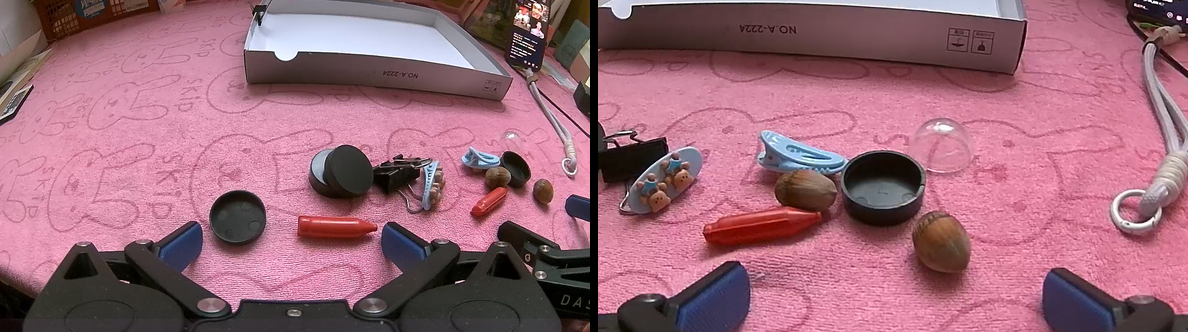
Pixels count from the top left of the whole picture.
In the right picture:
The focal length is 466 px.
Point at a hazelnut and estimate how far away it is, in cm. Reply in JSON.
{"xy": [940, 242], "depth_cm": 15.8}
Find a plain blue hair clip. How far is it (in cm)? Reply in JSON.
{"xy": [800, 154], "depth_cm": 19.5}
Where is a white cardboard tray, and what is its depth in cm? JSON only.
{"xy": [806, 34], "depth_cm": 26.6}
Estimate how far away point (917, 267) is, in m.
0.167
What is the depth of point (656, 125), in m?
0.224
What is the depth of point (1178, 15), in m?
0.337
